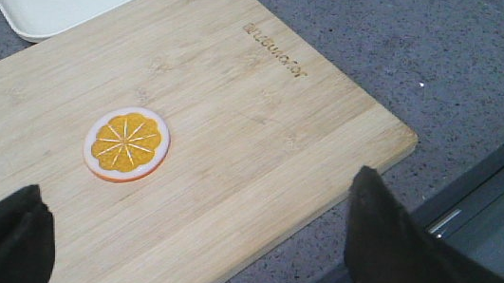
The true width of the orange at (x=126, y=143) is 0.056 m.
